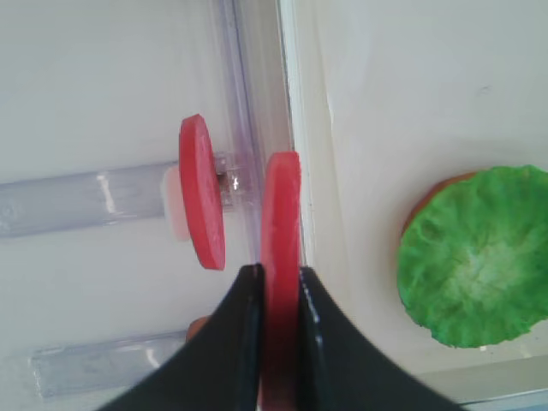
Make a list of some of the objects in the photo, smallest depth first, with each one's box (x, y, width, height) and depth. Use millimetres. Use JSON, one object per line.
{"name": "red flat object", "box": [259, 152, 42, 259], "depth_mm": 96}
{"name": "red flat object", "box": [179, 115, 46, 155], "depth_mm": 178}
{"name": "brown round object", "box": [402, 172, 74, 63], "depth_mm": 258}
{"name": "clear plastic strip", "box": [0, 155, 235, 83], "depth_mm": 258}
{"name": "clear plastic strip", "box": [30, 331, 156, 68], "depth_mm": 283}

